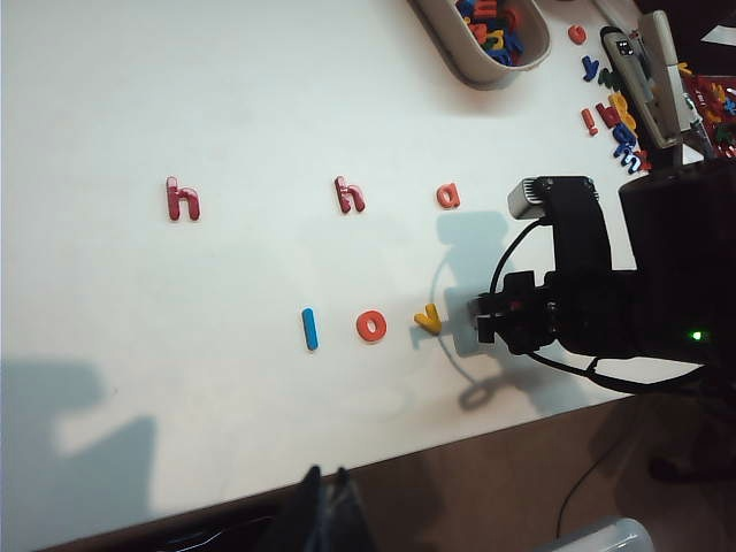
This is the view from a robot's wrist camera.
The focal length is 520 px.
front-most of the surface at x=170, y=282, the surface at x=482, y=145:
The surface at x=170, y=282
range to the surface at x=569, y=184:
37.5 cm
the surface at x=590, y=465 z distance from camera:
144.7 cm
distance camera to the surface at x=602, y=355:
34.9 cm
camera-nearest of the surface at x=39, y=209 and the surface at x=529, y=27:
The surface at x=39, y=209
